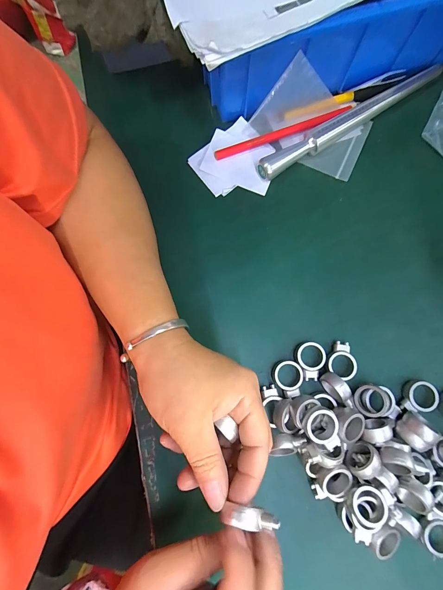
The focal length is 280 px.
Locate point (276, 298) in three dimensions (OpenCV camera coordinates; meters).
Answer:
(0.053, 0.003, 0.267)

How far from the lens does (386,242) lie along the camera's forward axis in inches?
11.07

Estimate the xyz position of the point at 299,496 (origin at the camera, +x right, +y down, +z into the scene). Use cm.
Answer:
(6.7, 17.2, 23.6)

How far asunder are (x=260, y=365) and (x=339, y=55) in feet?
0.996

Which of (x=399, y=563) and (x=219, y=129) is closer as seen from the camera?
(x=399, y=563)

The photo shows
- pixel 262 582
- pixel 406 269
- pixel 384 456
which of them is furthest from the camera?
pixel 406 269

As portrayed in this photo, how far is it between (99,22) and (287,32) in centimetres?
15.9

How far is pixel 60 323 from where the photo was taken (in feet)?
0.590

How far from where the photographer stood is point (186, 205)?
0.291m

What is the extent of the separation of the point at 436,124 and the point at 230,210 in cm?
23.9

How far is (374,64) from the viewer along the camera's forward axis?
282mm

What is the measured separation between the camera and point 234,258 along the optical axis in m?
0.278

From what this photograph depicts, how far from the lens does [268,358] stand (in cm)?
25.7

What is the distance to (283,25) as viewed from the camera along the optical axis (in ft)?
0.716

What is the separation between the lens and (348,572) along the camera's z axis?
222 millimetres

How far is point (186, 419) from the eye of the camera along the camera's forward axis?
0.543ft

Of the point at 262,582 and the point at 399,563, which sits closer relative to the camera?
the point at 262,582

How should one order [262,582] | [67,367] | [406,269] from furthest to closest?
[406,269] → [67,367] → [262,582]

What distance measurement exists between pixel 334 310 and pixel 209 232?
0.145 m

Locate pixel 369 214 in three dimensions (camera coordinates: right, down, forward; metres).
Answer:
(0.153, -0.084, 0.286)

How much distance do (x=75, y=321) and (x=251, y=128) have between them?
0.252 m

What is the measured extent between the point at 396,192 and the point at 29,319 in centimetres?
34.5
